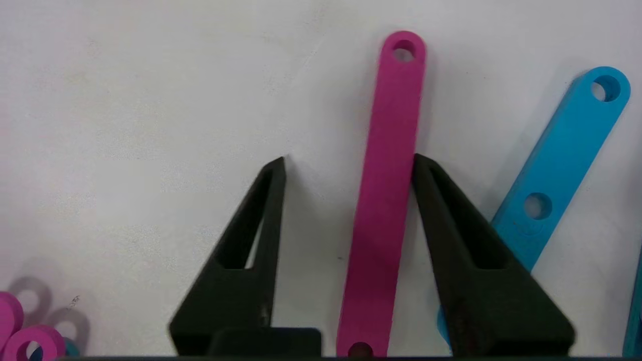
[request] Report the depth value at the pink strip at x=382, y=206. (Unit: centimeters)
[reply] 11.7 cm.
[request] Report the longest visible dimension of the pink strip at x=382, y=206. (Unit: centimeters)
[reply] 11.3 cm.
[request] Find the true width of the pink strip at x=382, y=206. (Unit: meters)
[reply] 0.017 m.
